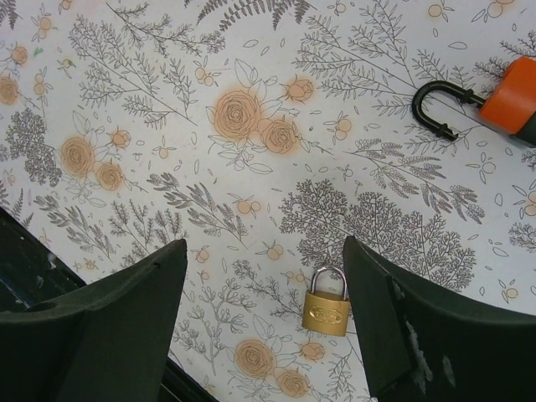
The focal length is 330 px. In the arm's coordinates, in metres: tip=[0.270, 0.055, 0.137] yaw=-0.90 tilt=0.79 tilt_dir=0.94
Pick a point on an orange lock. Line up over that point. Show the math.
Orange lock: pixel (508, 110)
Where the gripper would land: (306, 210)
Offset right in the picture ≈ 0.132 m
Offset up in the picture ≈ 0.071 m
Picture right, in the arm's axes = (cos(yaw), sin(yaw)) = (cos(-0.90), sin(-0.90)) = (0.622, -0.783)
Picture up, in the arm's axes = (-sin(yaw), cos(yaw)) = (0.783, 0.622)
Move = offset right * picture right + offset up * picture up = 0.132 * (0.622, -0.783) + 0.071 * (0.783, 0.622) = (0.138, -0.059) m
New position = tip + move = (0.270, 0.055) + (0.138, -0.059) = (0.408, -0.004) m
Distance to move = sqrt(0.138^2 + (-0.059)^2) = 0.150 m
Already lined up (within 0.02 m)? 0.150 >= 0.02, so no
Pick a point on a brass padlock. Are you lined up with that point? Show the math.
Brass padlock: pixel (327, 310)
Where the gripper would land: (306, 210)
Offset right in the picture ≈ 0.020 m
Offset up in the picture ≈ -0.081 m
Picture right, in the arm's axes = (cos(yaw), sin(yaw)) = (cos(-0.90), sin(-0.90)) = (0.622, -0.783)
Picture up, in the arm's axes = (-sin(yaw), cos(yaw)) = (0.783, 0.622)
Move = offset right * picture right + offset up * picture up = 0.020 * (0.622, -0.783) + (-0.081) * (0.783, 0.622) = (-0.051, -0.066) m
New position = tip + move = (0.270, 0.055) + (-0.051, -0.066) = (0.219, -0.011) m
Distance to move = sqrt((-0.051)^2 + (-0.066)^2) = 0.083 m
Lined up (within 0.02 m)? 0.083 >= 0.02, so no
